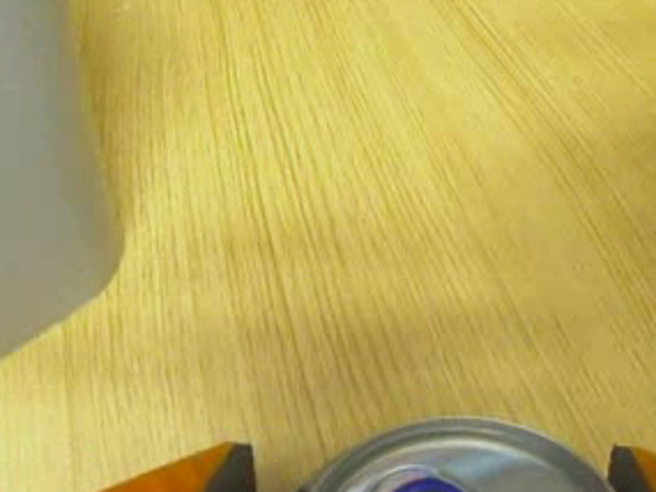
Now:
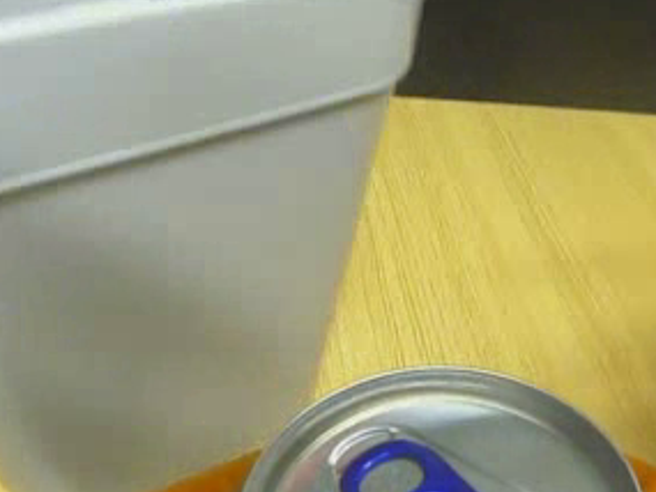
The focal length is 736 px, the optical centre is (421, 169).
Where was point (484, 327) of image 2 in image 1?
[376, 123]
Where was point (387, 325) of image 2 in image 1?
[238, 136]
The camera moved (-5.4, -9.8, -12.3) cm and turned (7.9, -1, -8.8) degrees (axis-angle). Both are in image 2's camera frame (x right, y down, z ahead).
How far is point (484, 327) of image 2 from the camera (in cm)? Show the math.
Match in image 1: (376, 123)
Lens distortion: too large to triangulate
Depth by eye ~ 47.9 cm
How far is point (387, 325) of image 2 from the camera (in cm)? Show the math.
Match in image 1: (238, 136)
Lens distortion: too large to triangulate
Depth by eye ~ 46.5 cm
